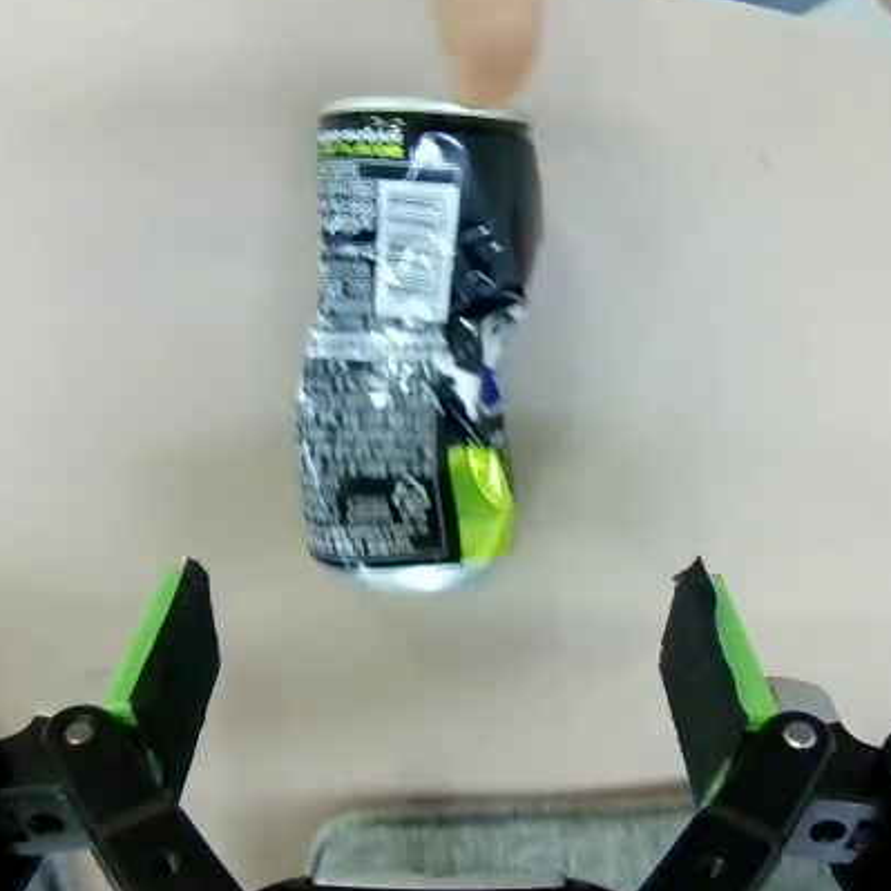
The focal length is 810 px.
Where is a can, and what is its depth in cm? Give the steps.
Position in the image: (414, 367)
Opposite edges: (396, 585), (435, 104)
Span in the image = √((435 − 396)² + (585 − 104)²) = 483 px
True span ≈ 10.3 cm
Distance from the camera = focal length × true span ÷ span in the image = 810 × 10.3 ÷ 483 = 17.3 cm
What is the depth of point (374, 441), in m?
0.179
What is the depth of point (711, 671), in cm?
11.1
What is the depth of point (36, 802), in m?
0.086
